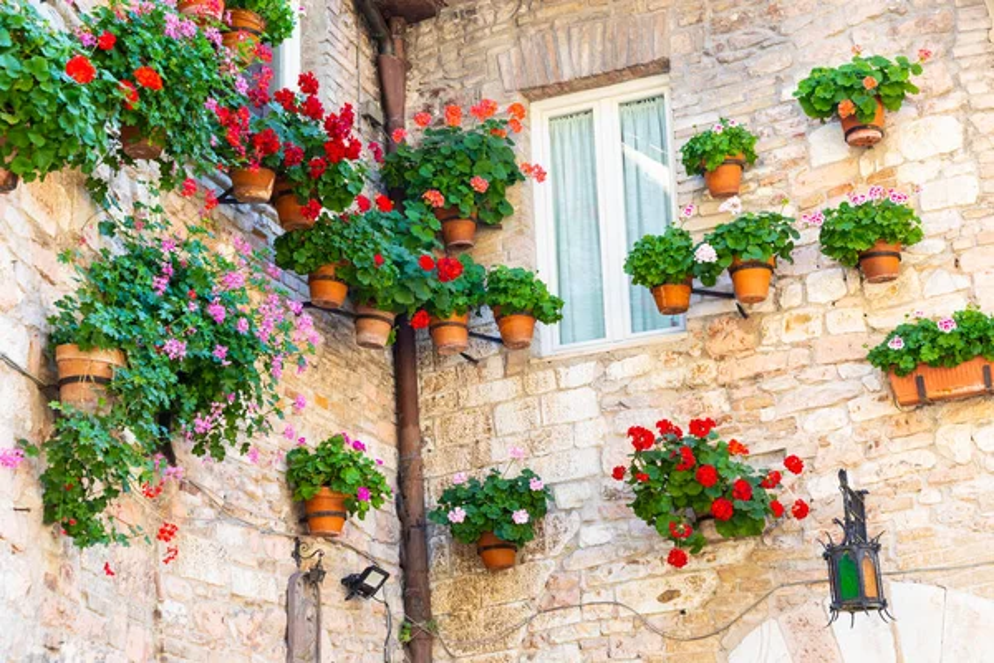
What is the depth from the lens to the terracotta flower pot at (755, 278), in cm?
687.1
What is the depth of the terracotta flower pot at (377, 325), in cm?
691.4
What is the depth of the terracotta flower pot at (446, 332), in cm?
722.7
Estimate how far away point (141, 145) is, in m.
5.297
